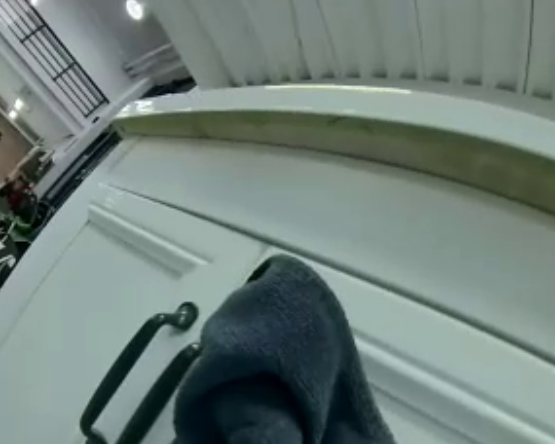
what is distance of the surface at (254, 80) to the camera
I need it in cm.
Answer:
Roughly 303.0cm.
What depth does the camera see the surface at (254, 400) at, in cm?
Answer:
Maybe 8.6cm.
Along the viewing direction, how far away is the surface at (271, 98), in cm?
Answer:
The surface at (271, 98) sits about 25.7cm away.
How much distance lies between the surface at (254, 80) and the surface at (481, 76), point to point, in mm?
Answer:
2044mm
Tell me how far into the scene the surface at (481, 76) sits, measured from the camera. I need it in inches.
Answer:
70.1in, roughly.
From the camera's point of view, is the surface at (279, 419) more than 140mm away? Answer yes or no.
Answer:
no
